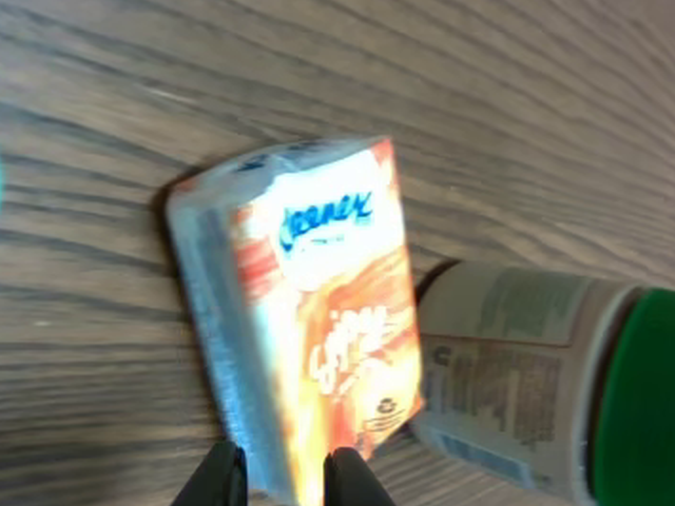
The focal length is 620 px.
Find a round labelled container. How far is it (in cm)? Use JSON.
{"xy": [588, 379], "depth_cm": 15.5}
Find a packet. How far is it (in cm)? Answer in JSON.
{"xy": [288, 217], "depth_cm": 11.8}
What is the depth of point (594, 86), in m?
0.29
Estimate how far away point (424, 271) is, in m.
0.20
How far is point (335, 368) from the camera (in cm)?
13.1
